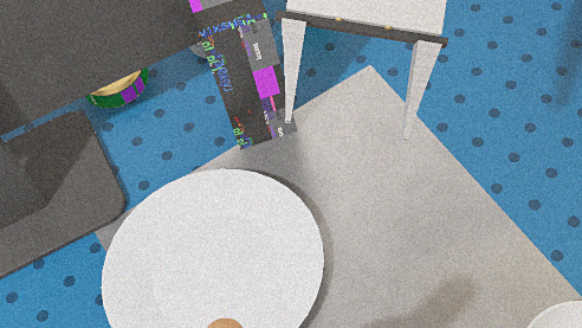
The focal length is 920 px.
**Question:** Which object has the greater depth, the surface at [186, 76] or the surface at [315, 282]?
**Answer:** surface at [186, 76]

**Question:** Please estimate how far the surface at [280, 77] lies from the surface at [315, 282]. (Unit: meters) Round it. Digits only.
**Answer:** 0.22

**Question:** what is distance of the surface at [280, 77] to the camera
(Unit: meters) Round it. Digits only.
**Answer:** 0.99

